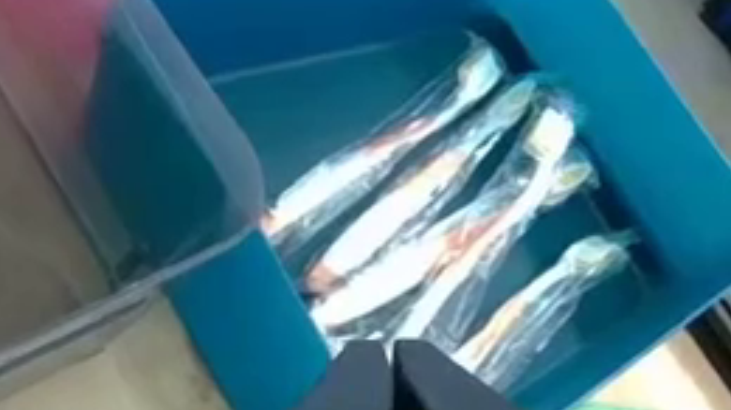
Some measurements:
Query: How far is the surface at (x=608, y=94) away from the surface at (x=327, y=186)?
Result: Roughly 16.5 centimeters.
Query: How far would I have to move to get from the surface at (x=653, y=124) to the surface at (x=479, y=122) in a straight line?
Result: Roughly 8.2 centimeters.
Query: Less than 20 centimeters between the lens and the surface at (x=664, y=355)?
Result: No.
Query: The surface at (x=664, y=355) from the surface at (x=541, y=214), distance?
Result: Roughly 9.0 centimeters.
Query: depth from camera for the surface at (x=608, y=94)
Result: Roughly 44.2 centimeters.
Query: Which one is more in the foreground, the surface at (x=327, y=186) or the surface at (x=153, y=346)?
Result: The surface at (x=153, y=346).
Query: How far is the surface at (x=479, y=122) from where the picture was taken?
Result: Roughly 42.4 centimeters.
